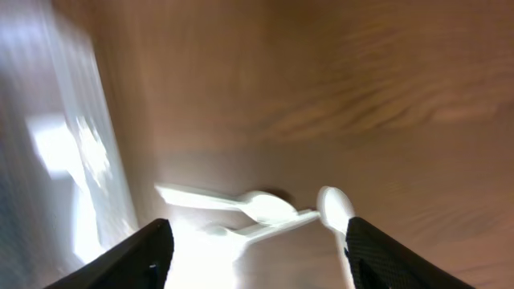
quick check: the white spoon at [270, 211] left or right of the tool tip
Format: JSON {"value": "right"}
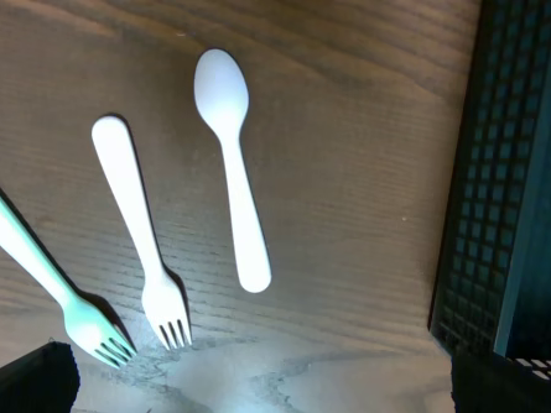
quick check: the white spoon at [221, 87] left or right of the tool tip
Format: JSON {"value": "left"}
